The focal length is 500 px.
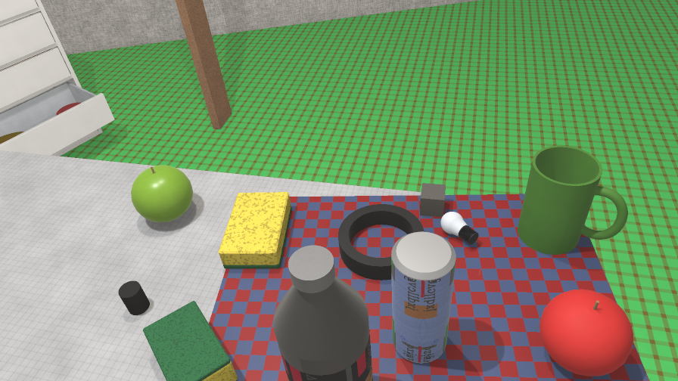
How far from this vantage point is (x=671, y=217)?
56.26 inches

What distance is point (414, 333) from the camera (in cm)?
44.5

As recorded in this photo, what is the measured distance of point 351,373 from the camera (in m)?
0.361

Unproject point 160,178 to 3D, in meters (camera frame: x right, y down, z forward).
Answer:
(-0.224, -0.015, 0.621)

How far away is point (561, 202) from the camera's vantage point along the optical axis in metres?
0.516

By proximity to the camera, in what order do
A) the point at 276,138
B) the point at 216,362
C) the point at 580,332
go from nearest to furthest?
the point at 580,332
the point at 216,362
the point at 276,138

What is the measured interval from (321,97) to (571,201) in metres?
1.663

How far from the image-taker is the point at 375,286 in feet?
1.813

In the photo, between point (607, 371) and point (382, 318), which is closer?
point (607, 371)

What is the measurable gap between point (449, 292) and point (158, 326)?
0.934 feet

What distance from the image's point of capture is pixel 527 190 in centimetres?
55.3

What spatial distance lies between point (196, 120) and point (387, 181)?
0.881 m

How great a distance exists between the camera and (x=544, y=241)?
55.8 centimetres

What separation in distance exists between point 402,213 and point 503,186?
42.62 inches

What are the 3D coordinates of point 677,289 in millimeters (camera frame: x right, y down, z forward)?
(851, 248, 1246)

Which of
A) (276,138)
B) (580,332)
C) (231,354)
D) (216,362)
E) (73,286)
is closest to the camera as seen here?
(580,332)

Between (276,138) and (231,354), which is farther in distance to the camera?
(276,138)

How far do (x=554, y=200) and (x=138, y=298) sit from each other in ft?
1.494

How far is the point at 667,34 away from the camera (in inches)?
89.53

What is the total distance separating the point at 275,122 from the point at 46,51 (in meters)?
0.870

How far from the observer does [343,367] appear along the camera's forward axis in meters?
0.349

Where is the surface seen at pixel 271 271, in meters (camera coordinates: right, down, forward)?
(-0.080, 0.095, 0.582)
